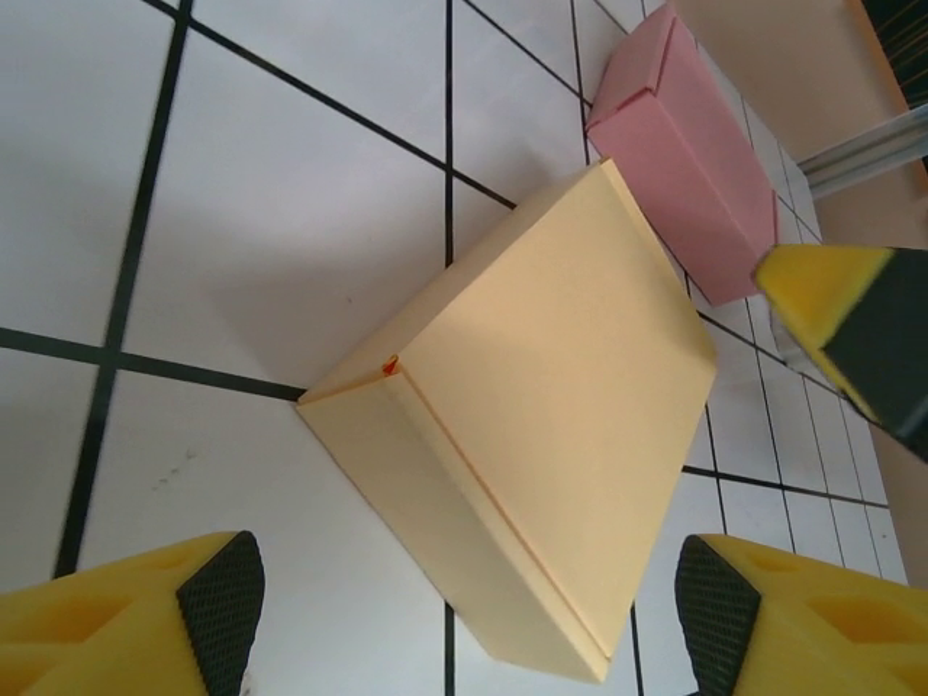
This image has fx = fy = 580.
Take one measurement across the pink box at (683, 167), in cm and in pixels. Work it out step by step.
Physical size: about 17.2 cm
Edge pixels: (619, 47), (752, 293)
Apparent size = sqrt((752 - 619)^2 + (293 - 47)^2) = 280 px
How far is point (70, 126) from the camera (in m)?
0.131
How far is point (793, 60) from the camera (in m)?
0.584
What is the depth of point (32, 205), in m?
0.122
